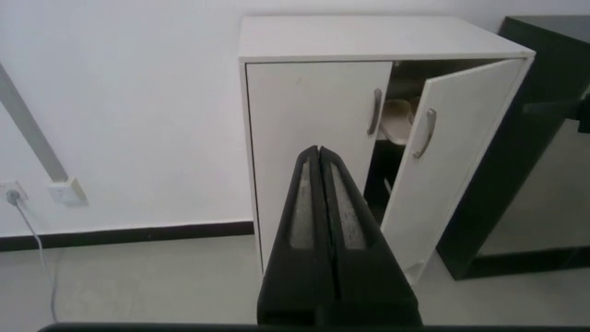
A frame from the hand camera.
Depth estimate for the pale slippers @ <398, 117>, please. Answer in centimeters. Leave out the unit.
76.2
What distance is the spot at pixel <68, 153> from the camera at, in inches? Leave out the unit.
35.8
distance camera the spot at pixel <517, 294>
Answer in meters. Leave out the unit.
1.098
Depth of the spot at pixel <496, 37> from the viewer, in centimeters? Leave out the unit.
62.7
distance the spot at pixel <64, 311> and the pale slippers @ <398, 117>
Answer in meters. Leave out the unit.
1.214
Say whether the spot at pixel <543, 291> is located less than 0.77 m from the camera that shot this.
no
